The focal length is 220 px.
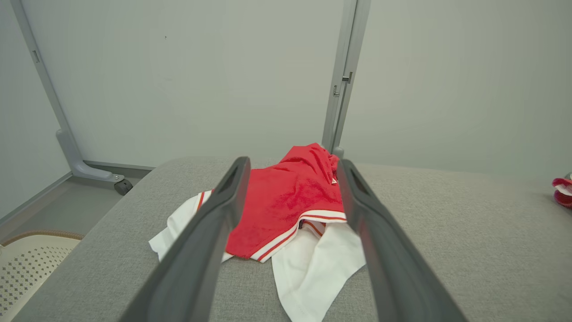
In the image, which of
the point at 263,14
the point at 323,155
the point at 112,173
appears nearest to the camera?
the point at 323,155

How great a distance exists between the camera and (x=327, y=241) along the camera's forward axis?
0.223 metres

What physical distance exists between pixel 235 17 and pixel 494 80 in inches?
28.96

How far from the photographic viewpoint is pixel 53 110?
2.111 feet

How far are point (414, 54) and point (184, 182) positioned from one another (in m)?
0.636

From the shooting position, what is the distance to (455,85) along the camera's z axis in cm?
61.0

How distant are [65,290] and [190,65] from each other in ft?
1.798

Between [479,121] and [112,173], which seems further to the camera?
[112,173]

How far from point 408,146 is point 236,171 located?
2.460 ft

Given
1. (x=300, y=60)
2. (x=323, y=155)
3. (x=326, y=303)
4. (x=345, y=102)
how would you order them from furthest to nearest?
(x=345, y=102), (x=300, y=60), (x=323, y=155), (x=326, y=303)

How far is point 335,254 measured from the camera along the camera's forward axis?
22.0cm

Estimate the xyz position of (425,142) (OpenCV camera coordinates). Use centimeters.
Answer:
(45.4, -4.0, 70.3)

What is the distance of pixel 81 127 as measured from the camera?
68.6cm

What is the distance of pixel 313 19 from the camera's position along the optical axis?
541 mm

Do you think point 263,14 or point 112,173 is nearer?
point 263,14

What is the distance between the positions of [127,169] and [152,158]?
0.462ft

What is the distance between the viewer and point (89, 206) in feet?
2.441

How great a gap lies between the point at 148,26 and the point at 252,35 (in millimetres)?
269

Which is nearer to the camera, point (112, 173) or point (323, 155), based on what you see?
point (323, 155)

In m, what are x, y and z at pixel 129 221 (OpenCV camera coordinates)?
(-0.199, 0.085, 0.275)

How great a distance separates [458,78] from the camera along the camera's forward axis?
23.61 inches

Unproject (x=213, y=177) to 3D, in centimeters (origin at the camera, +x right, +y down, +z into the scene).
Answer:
(-11.6, 3.7, 35.5)

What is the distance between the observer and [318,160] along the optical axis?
0.341 meters
